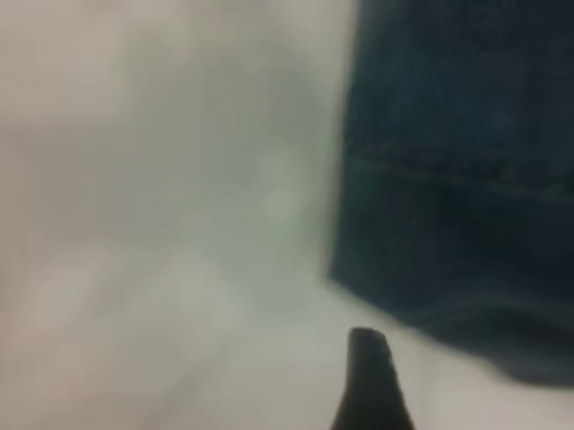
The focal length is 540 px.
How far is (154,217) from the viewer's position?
0.915 feet

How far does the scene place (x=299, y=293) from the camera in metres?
0.278

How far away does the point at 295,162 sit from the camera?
0.841ft

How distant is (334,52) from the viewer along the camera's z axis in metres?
0.238

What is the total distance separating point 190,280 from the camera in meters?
0.286

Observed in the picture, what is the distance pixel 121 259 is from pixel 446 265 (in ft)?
0.542

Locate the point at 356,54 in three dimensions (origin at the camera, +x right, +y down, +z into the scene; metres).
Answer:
(0.032, -0.071, 0.236)

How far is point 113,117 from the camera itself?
0.268m

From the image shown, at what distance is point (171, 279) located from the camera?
28.8 cm

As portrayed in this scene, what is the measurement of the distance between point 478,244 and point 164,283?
0.518 ft

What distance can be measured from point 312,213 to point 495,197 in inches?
3.22

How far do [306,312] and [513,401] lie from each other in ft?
0.361

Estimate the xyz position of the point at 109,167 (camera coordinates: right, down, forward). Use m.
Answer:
(-0.087, -0.026, 0.276)

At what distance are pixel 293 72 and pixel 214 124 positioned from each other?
0.146 ft

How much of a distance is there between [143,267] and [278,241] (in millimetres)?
75

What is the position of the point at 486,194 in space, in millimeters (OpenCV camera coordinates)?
(89, -11, 239)

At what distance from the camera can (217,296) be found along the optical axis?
0.285 metres

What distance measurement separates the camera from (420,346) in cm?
27.2
